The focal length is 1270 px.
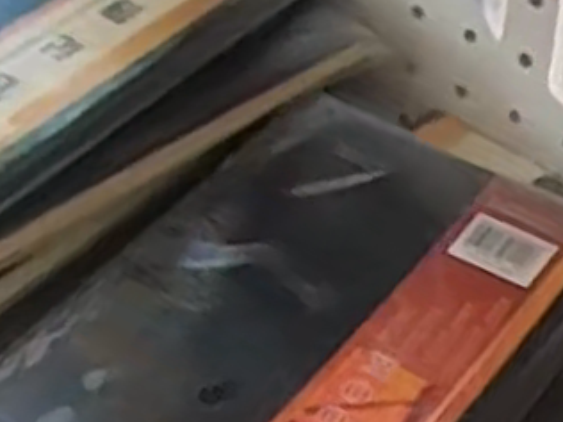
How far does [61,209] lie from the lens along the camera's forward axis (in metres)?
0.431

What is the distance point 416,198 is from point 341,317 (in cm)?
5.8

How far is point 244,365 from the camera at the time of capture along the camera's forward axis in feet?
1.200

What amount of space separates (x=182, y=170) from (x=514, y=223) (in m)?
0.120

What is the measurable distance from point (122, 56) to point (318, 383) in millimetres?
158

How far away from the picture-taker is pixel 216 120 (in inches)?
18.24

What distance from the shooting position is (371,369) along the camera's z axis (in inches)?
14.50

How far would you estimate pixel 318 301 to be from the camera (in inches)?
15.22

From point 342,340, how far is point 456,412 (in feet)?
0.135

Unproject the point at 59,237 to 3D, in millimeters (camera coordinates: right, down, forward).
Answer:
(-76, 9, 432)

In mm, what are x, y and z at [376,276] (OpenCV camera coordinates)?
(30, 21, 394)

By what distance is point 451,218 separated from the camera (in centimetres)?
41.1

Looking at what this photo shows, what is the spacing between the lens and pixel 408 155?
44.0 cm

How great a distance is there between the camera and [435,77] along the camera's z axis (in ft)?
1.647

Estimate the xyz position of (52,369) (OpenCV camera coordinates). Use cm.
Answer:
(-6.8, 4.7, 37.4)

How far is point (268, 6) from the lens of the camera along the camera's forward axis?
493mm

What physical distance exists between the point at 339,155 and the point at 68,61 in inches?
4.01

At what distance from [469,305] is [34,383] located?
13.2 centimetres
